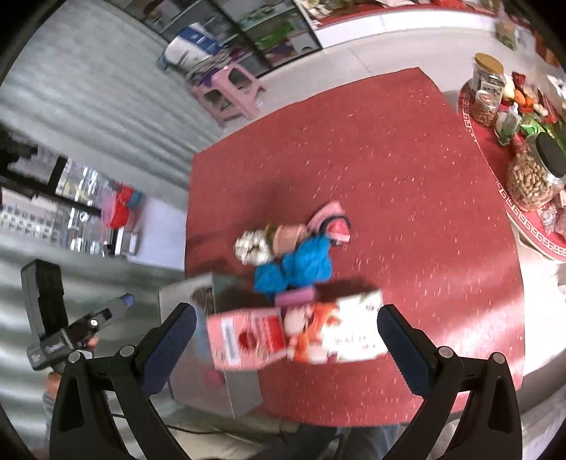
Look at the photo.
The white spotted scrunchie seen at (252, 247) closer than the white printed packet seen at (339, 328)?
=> No.
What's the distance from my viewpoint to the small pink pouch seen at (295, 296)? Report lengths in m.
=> Roughly 0.339 metres.
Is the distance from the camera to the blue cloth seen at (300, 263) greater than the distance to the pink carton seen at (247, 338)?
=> Yes.
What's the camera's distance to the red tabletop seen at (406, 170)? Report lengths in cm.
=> About 33.6 centimetres from the camera.
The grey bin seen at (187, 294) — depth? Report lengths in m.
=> Maybe 0.454 metres.
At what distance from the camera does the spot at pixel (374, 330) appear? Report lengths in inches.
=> Roughly 10.1 inches from the viewpoint.
